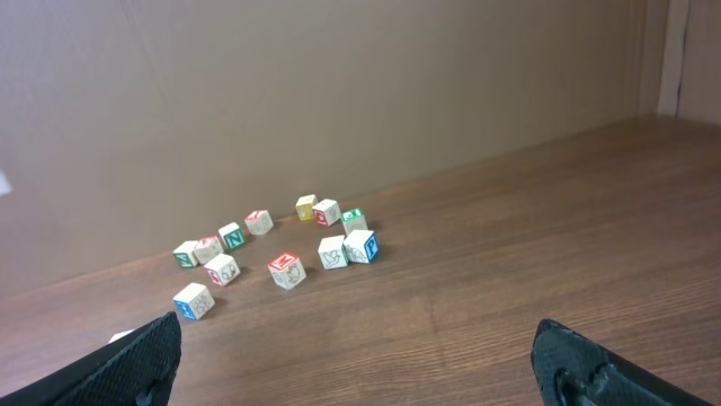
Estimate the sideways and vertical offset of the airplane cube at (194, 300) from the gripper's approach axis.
Left: 0.196 m, down: 0.215 m
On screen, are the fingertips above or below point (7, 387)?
Above
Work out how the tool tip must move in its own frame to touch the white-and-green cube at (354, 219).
Left: 0.007 m, down: 0.158 m, forward: 0.374 m
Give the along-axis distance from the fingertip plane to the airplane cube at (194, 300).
Roughly 0.272 m
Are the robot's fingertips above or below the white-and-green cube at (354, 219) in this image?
Below
